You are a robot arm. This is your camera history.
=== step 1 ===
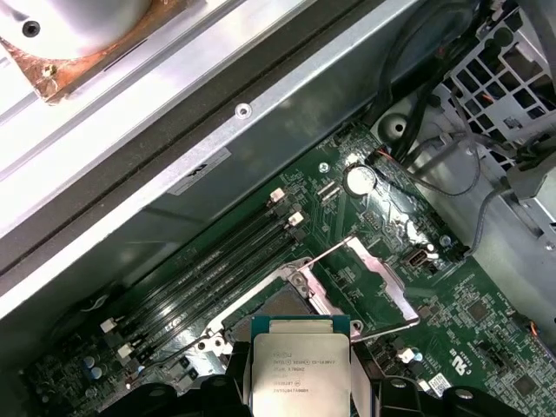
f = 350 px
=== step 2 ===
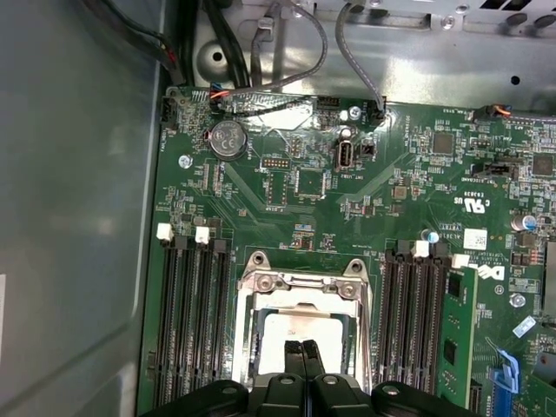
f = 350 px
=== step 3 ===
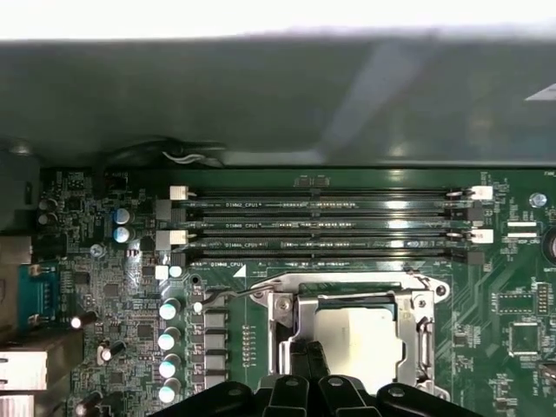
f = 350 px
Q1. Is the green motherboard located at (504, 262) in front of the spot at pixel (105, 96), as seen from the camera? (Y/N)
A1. N

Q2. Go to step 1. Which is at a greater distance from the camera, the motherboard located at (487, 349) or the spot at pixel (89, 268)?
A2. the motherboard located at (487, 349)

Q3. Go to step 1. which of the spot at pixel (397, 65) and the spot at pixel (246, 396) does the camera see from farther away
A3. the spot at pixel (397, 65)

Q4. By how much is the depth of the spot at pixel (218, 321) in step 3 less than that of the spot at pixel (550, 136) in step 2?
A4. 0.027 metres

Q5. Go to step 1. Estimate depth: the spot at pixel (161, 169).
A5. 0.099 metres

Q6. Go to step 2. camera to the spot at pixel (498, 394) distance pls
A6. 0.188 metres

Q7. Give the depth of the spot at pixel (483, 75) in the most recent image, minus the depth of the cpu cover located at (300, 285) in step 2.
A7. -0.121 metres

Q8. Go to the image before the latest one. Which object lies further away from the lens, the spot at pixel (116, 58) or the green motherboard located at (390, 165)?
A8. the green motherboard located at (390, 165)

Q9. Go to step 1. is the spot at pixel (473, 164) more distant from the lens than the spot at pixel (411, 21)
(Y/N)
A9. Y

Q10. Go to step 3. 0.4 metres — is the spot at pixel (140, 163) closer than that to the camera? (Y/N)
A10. Y

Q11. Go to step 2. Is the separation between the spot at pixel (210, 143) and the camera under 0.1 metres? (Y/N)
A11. N

